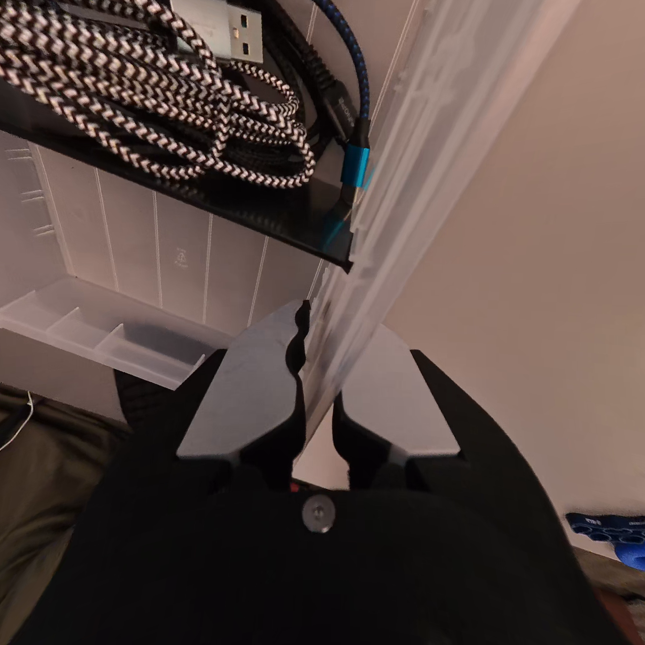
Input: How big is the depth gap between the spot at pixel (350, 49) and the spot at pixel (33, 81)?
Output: 3.3cm
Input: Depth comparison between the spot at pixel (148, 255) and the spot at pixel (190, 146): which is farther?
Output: the spot at pixel (148, 255)
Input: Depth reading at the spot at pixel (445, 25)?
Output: 7.5cm
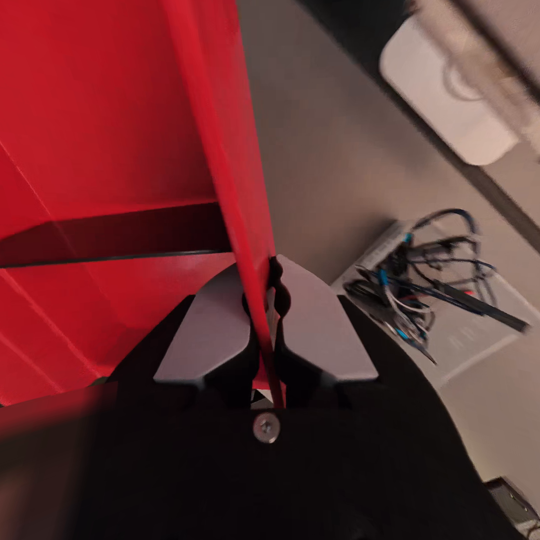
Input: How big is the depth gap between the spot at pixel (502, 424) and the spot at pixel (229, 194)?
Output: 39.7cm
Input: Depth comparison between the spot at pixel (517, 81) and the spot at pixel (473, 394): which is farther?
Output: the spot at pixel (473, 394)
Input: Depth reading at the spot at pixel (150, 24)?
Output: 12.1cm
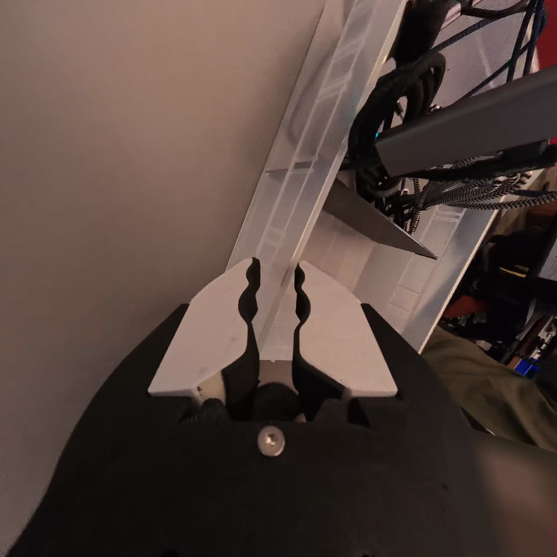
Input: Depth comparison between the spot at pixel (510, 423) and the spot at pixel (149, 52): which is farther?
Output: the spot at pixel (510, 423)
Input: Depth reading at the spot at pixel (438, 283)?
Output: 27.9cm
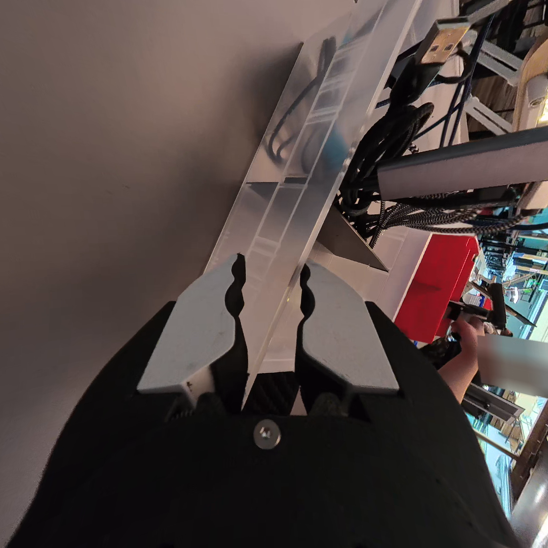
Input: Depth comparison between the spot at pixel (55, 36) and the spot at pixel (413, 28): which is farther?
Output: the spot at pixel (413, 28)
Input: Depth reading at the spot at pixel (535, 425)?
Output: 457.3cm
